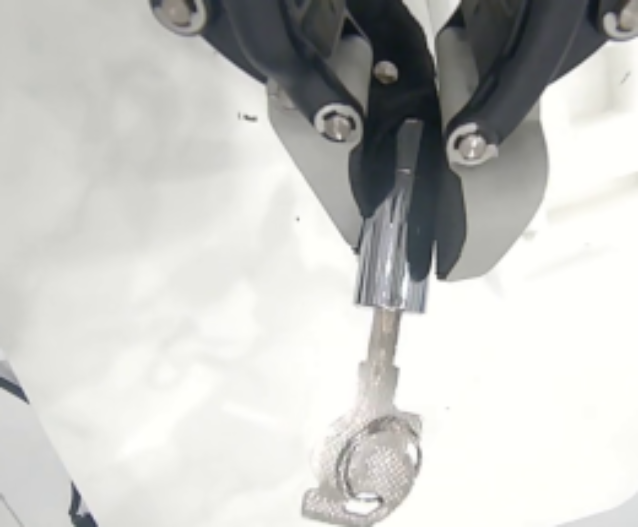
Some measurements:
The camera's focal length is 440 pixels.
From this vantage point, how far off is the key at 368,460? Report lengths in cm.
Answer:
10.3 cm.
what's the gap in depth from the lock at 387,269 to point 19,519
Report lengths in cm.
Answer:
119.6 cm.
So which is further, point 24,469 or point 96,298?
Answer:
Point 24,469.
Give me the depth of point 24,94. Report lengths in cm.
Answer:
28.9 cm.
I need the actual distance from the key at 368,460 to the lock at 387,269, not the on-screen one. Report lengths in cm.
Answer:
4.5 cm.
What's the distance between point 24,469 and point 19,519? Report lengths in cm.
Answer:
19.4 cm.
